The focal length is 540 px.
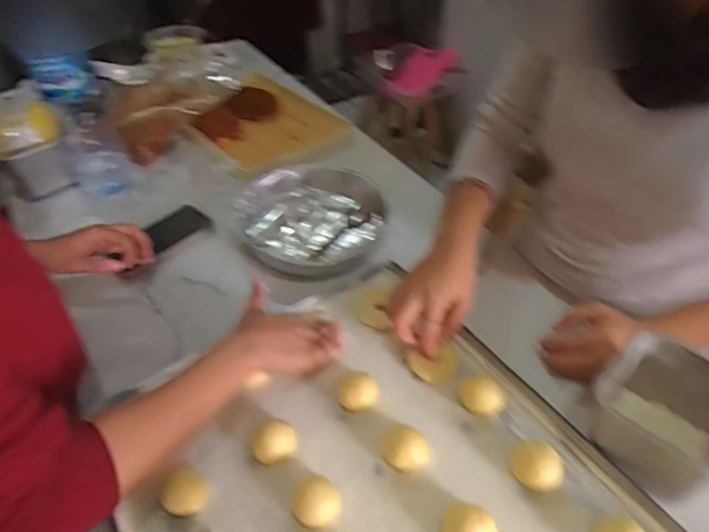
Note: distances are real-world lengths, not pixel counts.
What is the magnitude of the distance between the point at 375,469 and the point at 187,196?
1.782ft

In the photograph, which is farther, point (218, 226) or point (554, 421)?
point (218, 226)

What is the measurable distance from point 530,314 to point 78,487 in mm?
512

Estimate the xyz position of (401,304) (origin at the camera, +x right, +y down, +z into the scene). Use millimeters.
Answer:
(50, 42, 589)

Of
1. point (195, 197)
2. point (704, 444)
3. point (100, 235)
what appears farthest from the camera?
point (195, 197)

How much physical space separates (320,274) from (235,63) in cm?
71.9

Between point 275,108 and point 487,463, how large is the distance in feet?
2.39

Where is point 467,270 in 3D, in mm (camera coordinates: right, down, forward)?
(121, 5, 586)

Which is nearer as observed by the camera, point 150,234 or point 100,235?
point 100,235

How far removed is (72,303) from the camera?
2.327 ft

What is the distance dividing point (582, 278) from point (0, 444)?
575 millimetres

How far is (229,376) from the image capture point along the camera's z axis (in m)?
0.47

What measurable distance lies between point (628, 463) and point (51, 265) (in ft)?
2.09

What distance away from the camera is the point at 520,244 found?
69.7 cm

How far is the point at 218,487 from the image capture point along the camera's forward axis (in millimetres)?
525

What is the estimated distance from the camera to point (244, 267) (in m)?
0.76

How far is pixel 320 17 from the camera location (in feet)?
8.13

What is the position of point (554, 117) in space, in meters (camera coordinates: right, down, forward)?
(0.221, -0.164, 0.606)

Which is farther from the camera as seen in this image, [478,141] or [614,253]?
[478,141]

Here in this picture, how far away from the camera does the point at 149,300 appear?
71.0 cm

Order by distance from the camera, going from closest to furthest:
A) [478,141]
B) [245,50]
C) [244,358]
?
[244,358]
[478,141]
[245,50]

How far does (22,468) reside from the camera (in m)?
0.34

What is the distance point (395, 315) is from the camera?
0.59 metres
